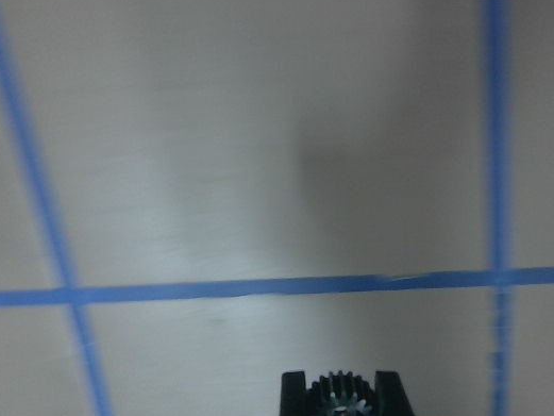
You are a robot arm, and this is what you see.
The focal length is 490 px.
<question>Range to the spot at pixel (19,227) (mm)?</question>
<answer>Approximately 275mm.</answer>
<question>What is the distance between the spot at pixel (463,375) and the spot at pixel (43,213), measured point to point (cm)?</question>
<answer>Approximately 25.2cm.</answer>
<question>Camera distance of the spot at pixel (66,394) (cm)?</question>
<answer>Approximately 30.8cm.</answer>
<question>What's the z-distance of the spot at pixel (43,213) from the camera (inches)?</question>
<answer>Approximately 10.7in.</answer>
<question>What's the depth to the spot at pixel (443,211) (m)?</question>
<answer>Approximately 0.251m.</answer>
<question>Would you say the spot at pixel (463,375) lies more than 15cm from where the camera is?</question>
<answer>Yes.</answer>
